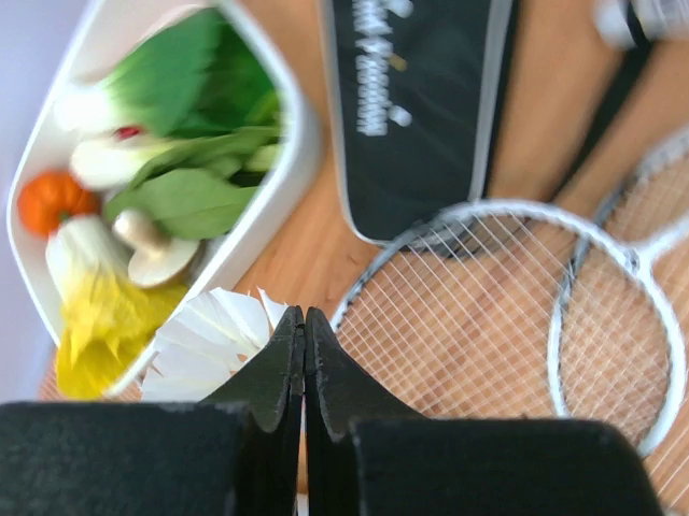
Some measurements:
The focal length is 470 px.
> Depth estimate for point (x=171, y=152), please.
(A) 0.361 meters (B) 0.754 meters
(A)
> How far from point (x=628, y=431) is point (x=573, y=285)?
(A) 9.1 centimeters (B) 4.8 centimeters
(A)
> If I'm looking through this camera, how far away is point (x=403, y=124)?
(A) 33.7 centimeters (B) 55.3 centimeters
(A)
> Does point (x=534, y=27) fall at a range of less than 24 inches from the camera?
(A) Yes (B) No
(A)
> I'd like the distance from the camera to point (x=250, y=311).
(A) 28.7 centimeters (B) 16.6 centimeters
(B)
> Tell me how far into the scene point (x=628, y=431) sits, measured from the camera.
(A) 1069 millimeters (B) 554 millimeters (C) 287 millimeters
(C)
